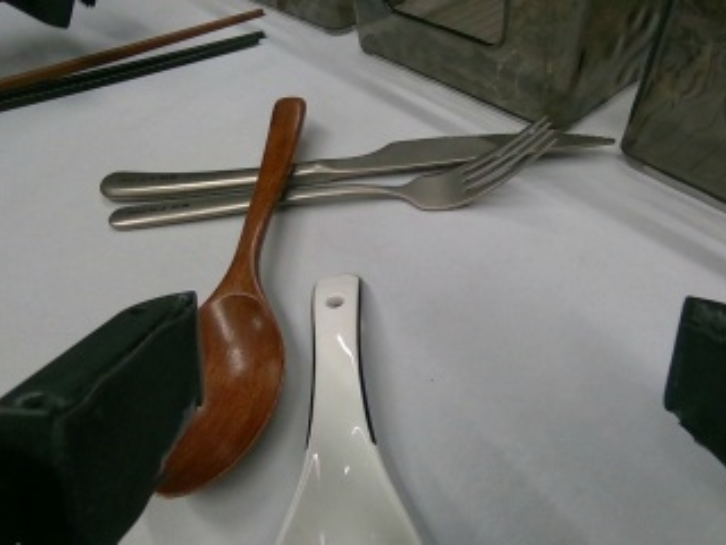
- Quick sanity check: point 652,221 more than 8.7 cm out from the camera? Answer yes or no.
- Yes
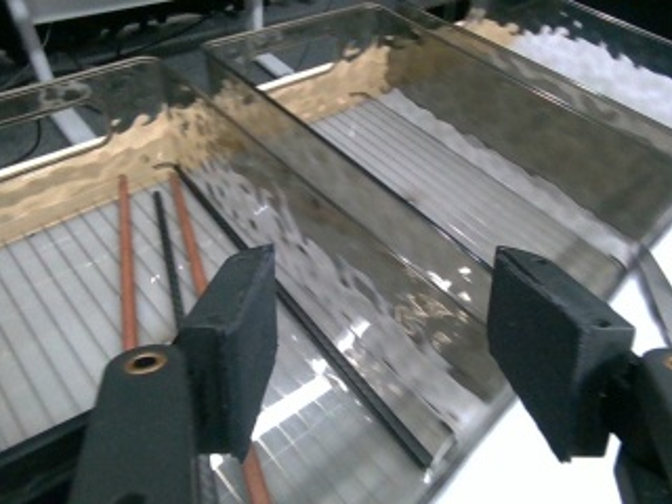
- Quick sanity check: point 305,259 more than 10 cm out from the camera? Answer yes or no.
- Yes
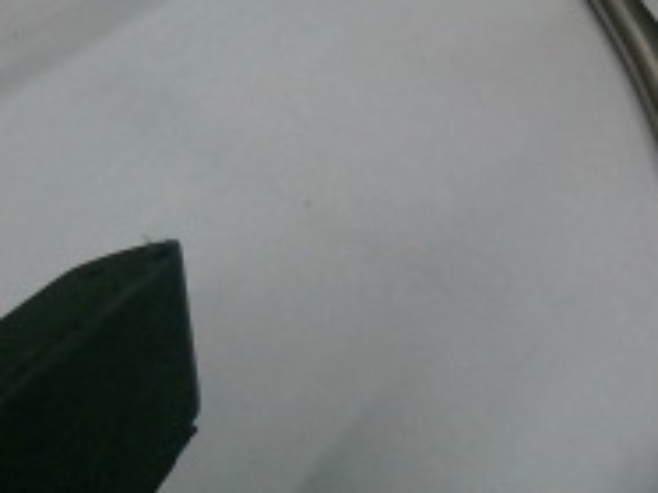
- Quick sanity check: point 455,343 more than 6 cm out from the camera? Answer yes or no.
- Yes
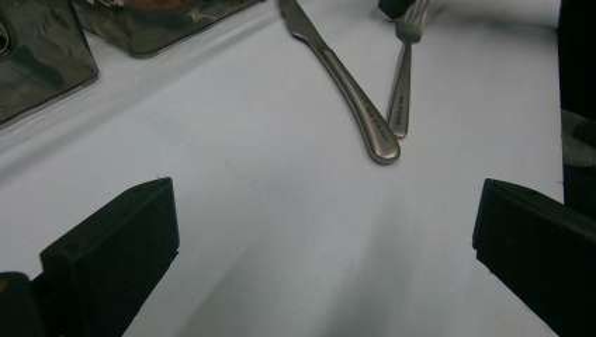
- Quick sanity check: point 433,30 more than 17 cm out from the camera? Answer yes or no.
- Yes
